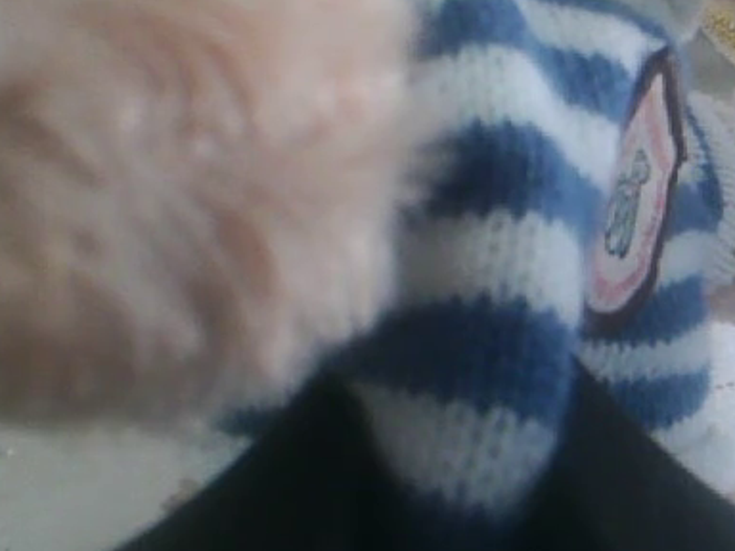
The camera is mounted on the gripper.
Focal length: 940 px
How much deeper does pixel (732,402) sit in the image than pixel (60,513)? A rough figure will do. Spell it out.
Twelve centimetres

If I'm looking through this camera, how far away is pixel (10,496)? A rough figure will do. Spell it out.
Twenty-three centimetres

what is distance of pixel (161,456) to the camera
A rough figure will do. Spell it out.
Twenty-five centimetres

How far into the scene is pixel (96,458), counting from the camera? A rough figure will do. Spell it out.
Twenty-four centimetres

